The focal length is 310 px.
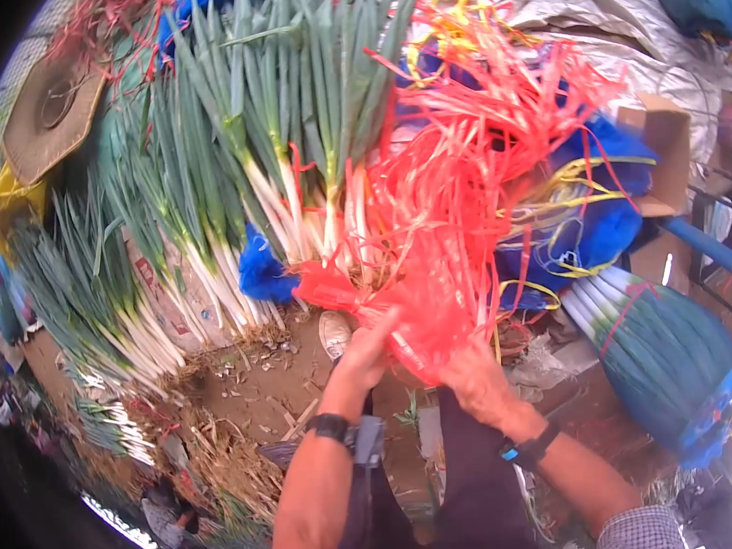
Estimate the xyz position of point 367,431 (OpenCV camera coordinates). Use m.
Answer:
(-0.005, 0.200, 0.356)

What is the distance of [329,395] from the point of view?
1.309 ft

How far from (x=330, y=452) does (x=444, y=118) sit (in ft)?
1.913

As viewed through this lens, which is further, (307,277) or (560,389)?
(560,389)

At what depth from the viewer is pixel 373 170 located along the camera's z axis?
0.666 m

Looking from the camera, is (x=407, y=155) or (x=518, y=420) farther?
(x=407, y=155)

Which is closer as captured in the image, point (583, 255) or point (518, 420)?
point (518, 420)

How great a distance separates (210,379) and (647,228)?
1730 millimetres

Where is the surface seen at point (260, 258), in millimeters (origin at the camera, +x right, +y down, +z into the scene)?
(-268, -39, 741)

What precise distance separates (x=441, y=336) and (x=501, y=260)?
31.4 centimetres

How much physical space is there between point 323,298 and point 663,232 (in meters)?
1.053

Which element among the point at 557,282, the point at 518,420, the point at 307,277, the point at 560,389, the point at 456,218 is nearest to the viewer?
the point at 518,420

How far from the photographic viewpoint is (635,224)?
1.769 ft

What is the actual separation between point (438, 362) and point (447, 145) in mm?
402

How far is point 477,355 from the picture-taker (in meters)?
0.436

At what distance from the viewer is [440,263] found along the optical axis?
0.524 m

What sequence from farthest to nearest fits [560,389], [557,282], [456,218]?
[560,389] → [557,282] → [456,218]

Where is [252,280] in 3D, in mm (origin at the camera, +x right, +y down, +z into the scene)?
(-306, 16, 782)

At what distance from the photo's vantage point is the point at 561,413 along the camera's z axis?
1147 millimetres

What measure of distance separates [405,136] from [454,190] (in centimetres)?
22.5

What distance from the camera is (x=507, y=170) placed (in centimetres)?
53.9

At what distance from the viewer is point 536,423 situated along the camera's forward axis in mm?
341

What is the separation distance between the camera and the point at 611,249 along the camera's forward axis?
23.39 inches
